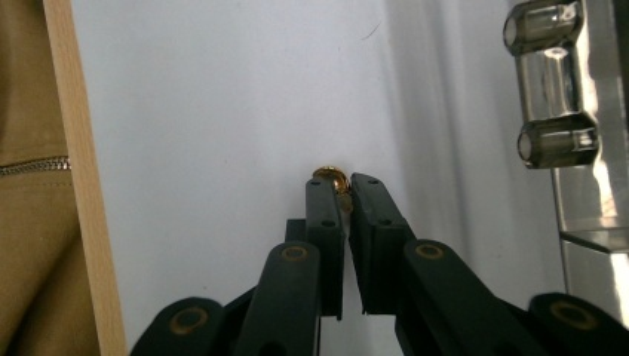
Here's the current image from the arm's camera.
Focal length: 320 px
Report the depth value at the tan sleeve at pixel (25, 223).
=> It's 15.3 centimetres away.
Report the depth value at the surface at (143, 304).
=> It's 12.6 centimetres away.
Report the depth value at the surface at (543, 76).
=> It's 6.7 centimetres away.
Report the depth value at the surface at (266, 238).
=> It's 12.0 centimetres away.
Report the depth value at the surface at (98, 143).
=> It's 12.5 centimetres away.
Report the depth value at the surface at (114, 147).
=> It's 12.5 centimetres away.
